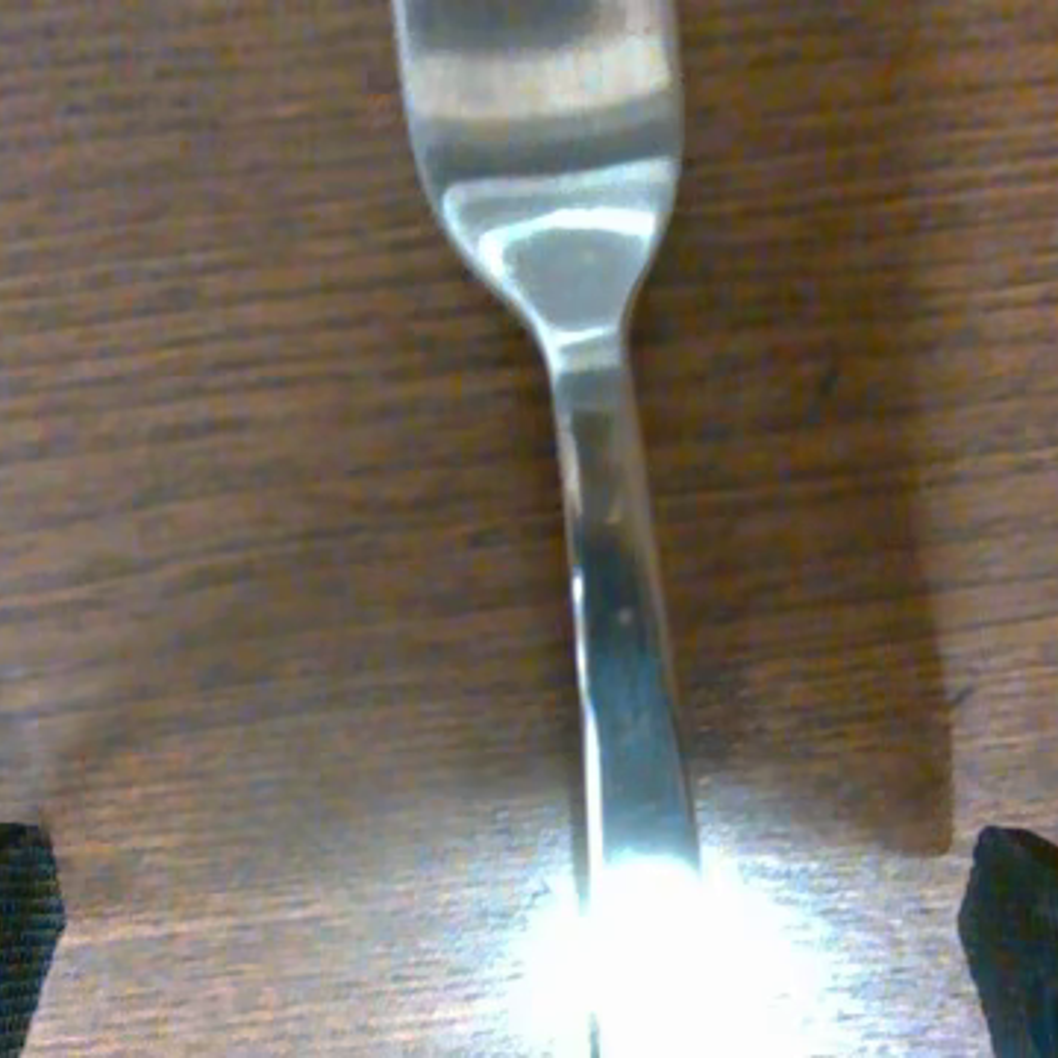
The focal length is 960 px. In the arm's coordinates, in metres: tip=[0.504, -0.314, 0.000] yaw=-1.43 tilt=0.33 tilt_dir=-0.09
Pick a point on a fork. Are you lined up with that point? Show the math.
Fork: at (545, 107)
Going straight down, the gripper lands at: (493, 846)
Gap right in the image ~ 0.003 m
Gap up in the image ~ 0.072 m
Image right, in the arm's axes = (cos(yaw), sin(yaw)) = (cos(-1.43), sin(-1.43)) = (0.140, -0.990)
Image up, in the arm's axes = (-sin(yaw), cos(yaw)) = (0.990, 0.140)
Move = gap right * image right + gap up * image up = 0.003 * (0.140, -0.990) + 0.072 * (0.990, 0.140) = (0.072, 0.007) m
New position = tip + move = (0.504, -0.314) + (0.072, 0.007) = (0.576, -0.307) m
Length of the move = sqrt(0.072**2 + 0.007**2) = 0.072 m
Lined up (within 0.02 m)? 0.072 >= 0.02, so no
